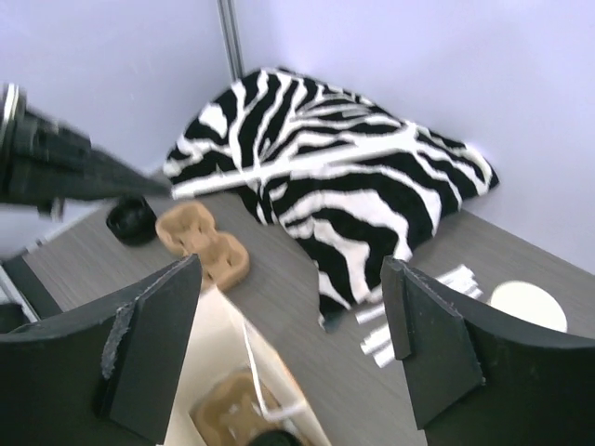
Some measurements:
Please tell me the depth of the point at (310, 272) as seen from the camera. Report lengths in centimetres. Digits only. -> 70.5
Is the distance from the camera to the point at (472, 249) smaller than the distance from the camera to the point at (443, 385)? (Y/N) -> N
I want the one farther from the camera, the point at (407, 54) or the point at (574, 122). -> point at (407, 54)
I want to know how far the point at (376, 187) is from the camera. Report lengths in centimetres. Digits only. -> 61.7
How far off is the point at (68, 95) from whoever took this picture (centimetres)? Digits only. -> 74.1
